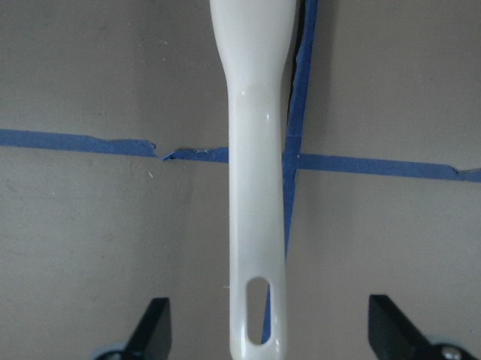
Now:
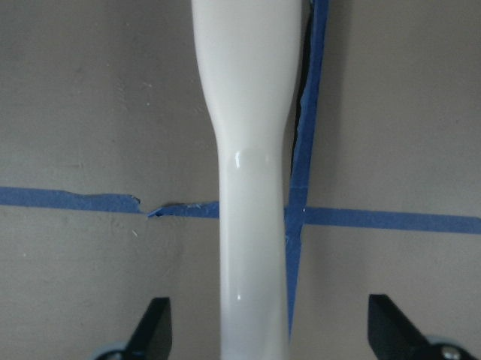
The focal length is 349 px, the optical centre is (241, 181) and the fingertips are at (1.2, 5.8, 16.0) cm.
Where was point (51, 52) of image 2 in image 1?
[79, 10]
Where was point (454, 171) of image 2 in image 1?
[427, 123]
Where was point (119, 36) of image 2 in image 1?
out of view
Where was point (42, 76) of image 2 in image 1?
[71, 33]
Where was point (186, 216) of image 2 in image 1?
[196, 160]
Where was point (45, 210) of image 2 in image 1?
[72, 153]
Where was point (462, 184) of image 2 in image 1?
[434, 135]
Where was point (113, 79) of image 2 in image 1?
[134, 36]
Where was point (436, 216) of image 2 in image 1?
[412, 163]
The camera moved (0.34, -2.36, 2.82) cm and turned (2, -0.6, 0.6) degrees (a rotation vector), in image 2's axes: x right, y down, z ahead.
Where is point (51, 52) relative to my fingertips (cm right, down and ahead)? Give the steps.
Match in image 1: (79, 10)
Lens distortion: small
Without the rotation = (79, 10) rotated by (-2, 0.6, -0.6) degrees = (84, 27)
Disparity in x = 84 - 51 = 33 px
Pixels from centre = 84 - 241 = -157 px
Depth = (focal length × move right - pixels from centre × move ahead) / disparity = (349 × 0.34 - (-157) × 2.82) / 33 = (118.66 - (-442.74)) / 33 = 561.4 / 33 = 17.0 cm
Right of the camera = (x - centre x) × depth / focal length = (51 - 241) × 17.0 / 349 = -9.3 cm
Down from the camera = (y - centre y) × depth / focal length = (52 - 181) × 17.0 / 349 = -6.3 cm
Offset = (right, down, depth) - fingertips = (-9.3, -6.3, 17.0) - (1.2, 5.8, 16.0) = (-10.5, -12.1, 1.0) cm
Between the fingers? no
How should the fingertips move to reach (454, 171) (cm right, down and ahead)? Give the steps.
Match in image 1: (427, 123)
Lens distortion: small
Without the rotation = (427, 123) rotated by (-2, 0.6, -0.6) degrees = (430, 133)
Disparity in y = 133 - 171 = -38 px
Pixels from centre = 133 - 181 = -48 px
Depth = (focal length × move down - pixels from centre × move ahead) / disparity = (349 × (-2.36) - (-48) × 2.82) / (-38) = (-823.64 - (-135.36)) / (-38) = -688.28 / (-38) = 18.1 cm
Right of the camera = (x - centre x) × depth / focal length = (454 - 241) × 18.1 / 349 = 11.0 cm
Down from the camera = (y - centre y) × depth / focal length = (171 - 181) × 18.1 / 349 = -0.5 cm
Offset = (right, down, depth) - fingertips = (11.0, -0.5, 18.1) - (1.2, 5.8, 16.0) = (9.8, -6.3, 2.1) cm
Between the fingers? no
